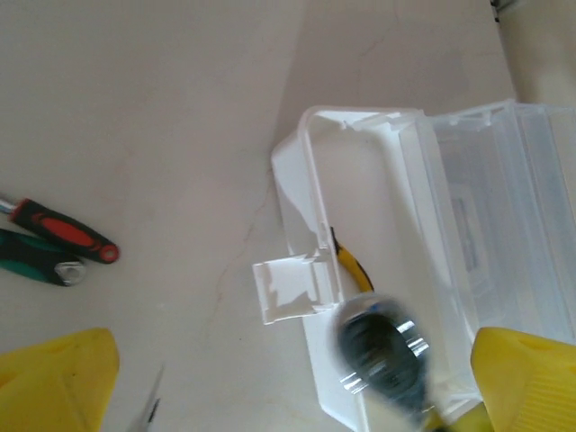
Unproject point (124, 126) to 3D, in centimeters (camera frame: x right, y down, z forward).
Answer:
(-12.7, -6.9, 27.2)

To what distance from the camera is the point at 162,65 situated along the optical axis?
0.961ft

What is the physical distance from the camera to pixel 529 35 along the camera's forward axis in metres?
0.611

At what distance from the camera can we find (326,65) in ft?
1.246

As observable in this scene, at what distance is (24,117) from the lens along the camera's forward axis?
0.241 m

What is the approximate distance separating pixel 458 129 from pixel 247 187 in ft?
0.680

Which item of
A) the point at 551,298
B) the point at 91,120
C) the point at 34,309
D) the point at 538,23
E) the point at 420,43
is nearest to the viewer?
the point at 34,309

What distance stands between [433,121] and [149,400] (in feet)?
1.084

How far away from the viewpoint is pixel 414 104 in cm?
44.0

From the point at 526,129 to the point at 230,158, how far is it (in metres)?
0.288

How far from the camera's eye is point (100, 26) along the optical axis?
0.899 feet

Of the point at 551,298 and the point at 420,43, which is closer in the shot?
the point at 551,298

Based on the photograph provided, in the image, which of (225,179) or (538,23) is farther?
(538,23)

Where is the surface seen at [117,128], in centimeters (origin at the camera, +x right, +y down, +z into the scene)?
(-13.1, -6.7, 26.9)

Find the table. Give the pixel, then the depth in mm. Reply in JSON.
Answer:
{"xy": [135, 108], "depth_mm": 277}

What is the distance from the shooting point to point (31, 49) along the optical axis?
0.249 metres

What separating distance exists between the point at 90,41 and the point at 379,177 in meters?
0.293

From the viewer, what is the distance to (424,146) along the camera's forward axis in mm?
346
